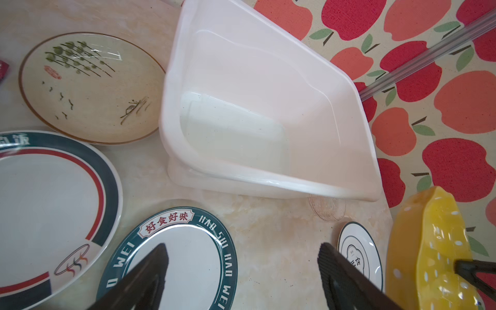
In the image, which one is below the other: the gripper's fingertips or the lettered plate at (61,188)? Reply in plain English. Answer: In the image, the gripper's fingertips are below the lettered plate at (61,188).
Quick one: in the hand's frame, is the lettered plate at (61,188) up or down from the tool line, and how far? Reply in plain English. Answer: The gripper's vertical error to the lettered plate at (61,188), expressed in its own frame, is 1.9 inches down.
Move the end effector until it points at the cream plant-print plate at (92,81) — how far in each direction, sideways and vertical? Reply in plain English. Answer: About 9.4 inches to the left and 2.3 inches up.
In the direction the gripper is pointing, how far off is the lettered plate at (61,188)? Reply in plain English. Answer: That'd be 4.4 inches.
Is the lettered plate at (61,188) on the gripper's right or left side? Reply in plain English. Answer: Going by the photo, left.
